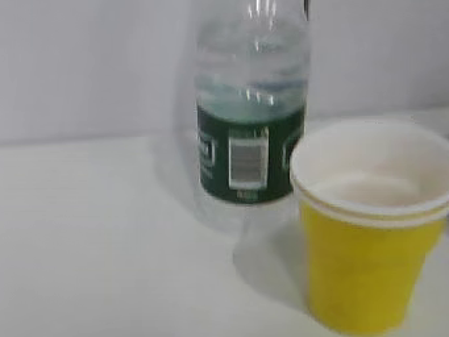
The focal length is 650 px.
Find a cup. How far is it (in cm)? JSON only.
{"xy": [378, 184], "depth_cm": 30.7}
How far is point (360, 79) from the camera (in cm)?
46.6
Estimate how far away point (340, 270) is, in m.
0.286
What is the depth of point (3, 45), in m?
0.428
